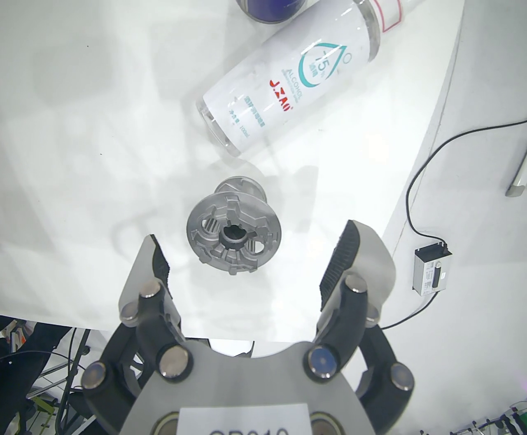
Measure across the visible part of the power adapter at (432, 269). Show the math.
Physical span ≈ 15.4 cm
Endpoints: (414, 268), (449, 270)
Apparent span = √((449 - 414)² + (270 - 268)²) = 35 px
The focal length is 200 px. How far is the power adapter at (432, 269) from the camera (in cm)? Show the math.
Depth = focal length × physical span / apparent span = 200 × 15.4 / 35 = 88.0 cm
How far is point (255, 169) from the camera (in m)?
0.158
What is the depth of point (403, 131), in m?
0.143
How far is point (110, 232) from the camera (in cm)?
18.7
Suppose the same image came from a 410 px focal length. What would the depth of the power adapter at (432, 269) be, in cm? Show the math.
Depth = focal length × physical span / apparent span = 410 × 15.4 / 35 = 180.4 cm
